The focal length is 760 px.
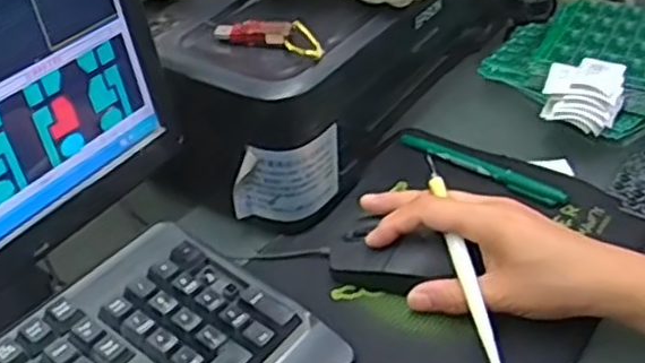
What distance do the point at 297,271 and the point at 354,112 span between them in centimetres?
13.1

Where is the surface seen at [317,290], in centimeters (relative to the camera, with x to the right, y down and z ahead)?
(-0.4, 7.0, 50.1)

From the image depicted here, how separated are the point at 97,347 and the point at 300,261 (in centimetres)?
15.0

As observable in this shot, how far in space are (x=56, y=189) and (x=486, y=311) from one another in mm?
258

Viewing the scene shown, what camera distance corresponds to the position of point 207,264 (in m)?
0.484

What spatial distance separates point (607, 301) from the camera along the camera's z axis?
42.7 cm

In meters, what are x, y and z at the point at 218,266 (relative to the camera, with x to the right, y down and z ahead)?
(-0.067, 0.053, 0.484)

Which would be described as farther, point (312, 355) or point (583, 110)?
point (583, 110)

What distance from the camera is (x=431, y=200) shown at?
470mm

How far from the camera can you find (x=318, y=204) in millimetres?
542

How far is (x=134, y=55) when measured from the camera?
1.554ft

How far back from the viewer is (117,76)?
1.531 ft

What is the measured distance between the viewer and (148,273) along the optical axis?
46.5 centimetres

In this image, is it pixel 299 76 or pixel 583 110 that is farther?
pixel 583 110

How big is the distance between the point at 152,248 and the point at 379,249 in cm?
14.5

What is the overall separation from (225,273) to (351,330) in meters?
0.086

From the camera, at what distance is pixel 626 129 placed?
588 mm

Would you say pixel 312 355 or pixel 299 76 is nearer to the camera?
pixel 312 355

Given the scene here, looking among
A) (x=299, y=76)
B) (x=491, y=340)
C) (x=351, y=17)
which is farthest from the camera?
(x=351, y=17)

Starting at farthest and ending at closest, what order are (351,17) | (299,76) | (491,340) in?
(351,17), (299,76), (491,340)

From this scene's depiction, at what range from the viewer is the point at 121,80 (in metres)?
0.469

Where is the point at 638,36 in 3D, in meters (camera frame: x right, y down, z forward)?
(0.266, -0.123, 0.650)

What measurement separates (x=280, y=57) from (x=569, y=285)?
0.749 ft
